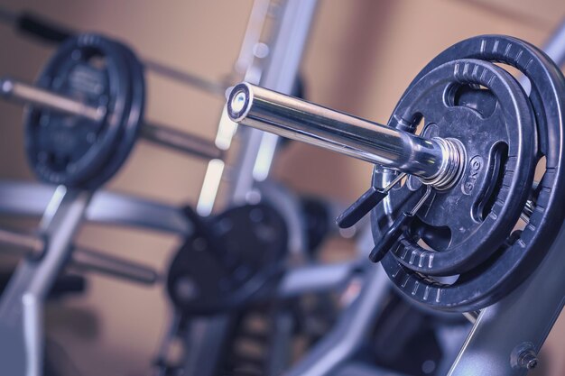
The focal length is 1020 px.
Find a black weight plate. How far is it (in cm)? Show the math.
Pixel: (485, 169)
Endpoints: (454, 272), (481, 61)
Apparent size = sqrt((481 - 454)**2 + (272 - 61)**2) = 213 px
Real size ~ 25.4 cm
Depth = focal length * real size / apparent size = 1020 * 25.4 / 213 = 121.6 cm
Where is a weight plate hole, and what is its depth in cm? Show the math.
Pixel: (494, 181)
Endpoints: (479, 220), (504, 142)
Apparent size = sqrt((504 - 479)**2 + (220 - 142)**2) = 82 px
Real size ~ 9.7 cm
Depth = focal length * real size / apparent size = 1020 * 9.7 / 82 = 120.7 cm
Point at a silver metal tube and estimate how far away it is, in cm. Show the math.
Pixel: (336, 132)
Endpoints: (229, 99), (444, 164)
Apparent size = sqrt((444 - 229)**2 + (164 - 99)**2) = 225 px
Real size ~ 25.4 cm
Depth = focal length * real size / apparent size = 1020 * 25.4 / 225 = 115.1 cm
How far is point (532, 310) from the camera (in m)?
1.249
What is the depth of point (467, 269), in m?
1.196
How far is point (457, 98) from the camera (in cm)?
128.9
